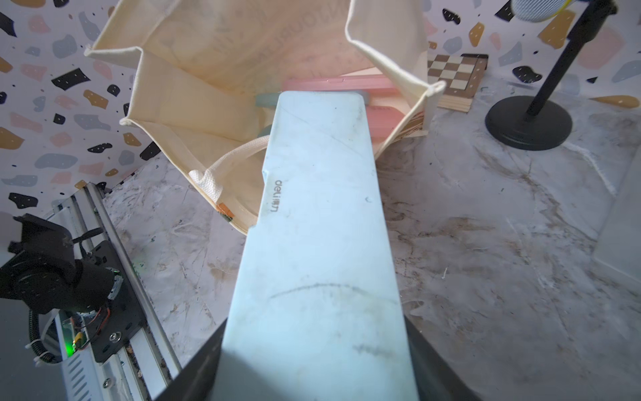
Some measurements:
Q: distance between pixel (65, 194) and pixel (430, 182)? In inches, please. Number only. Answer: 31.0
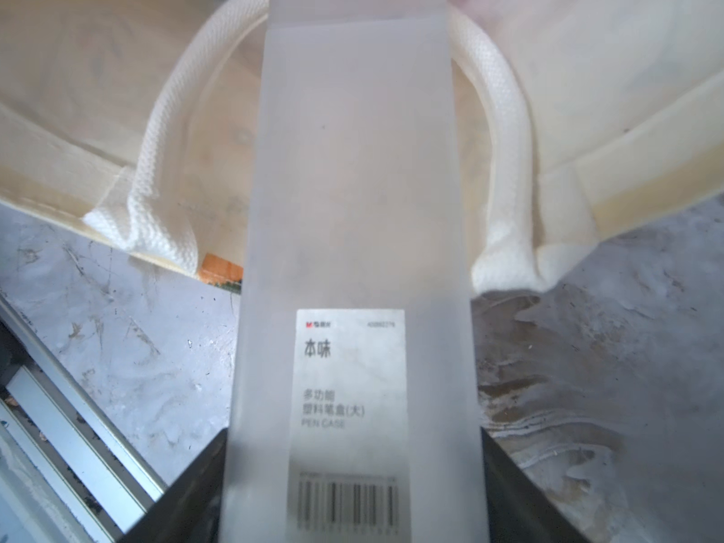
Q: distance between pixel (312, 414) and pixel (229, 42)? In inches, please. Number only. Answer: 5.6
